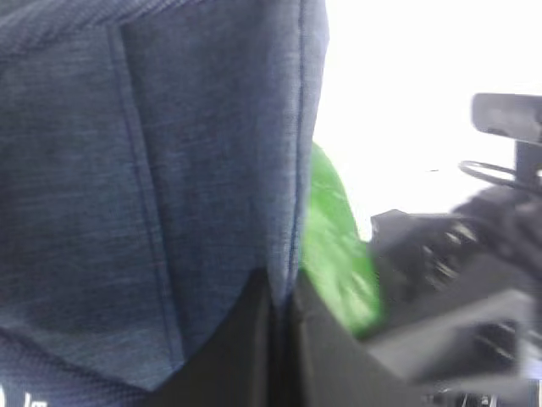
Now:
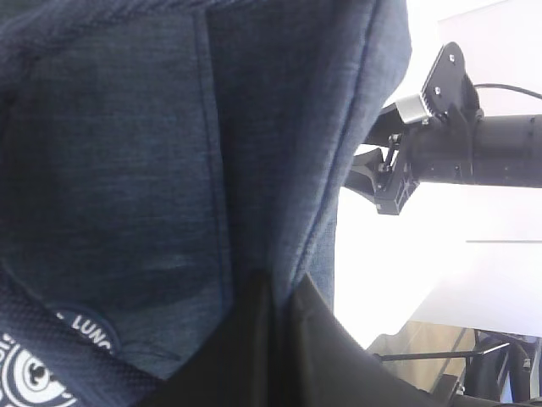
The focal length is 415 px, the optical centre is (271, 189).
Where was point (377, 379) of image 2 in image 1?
on the gripper
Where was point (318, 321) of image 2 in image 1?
on the gripper
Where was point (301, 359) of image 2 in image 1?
on the gripper
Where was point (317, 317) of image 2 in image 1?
on the gripper
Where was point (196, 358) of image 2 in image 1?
on the gripper
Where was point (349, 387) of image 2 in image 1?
on the gripper
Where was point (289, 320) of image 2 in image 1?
on the gripper
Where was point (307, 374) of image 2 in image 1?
on the gripper
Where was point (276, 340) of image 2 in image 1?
on the gripper
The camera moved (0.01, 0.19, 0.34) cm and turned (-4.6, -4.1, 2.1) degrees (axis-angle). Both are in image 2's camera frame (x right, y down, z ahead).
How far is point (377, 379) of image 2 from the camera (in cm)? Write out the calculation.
Same point in image 1: it moves with the camera, so can't triangulate
Depth by eye ≈ 6.8 cm
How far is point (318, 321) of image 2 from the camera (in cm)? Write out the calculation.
Same point in image 1: it moves with the camera, so can't triangulate
Depth by eye ≈ 8.8 cm
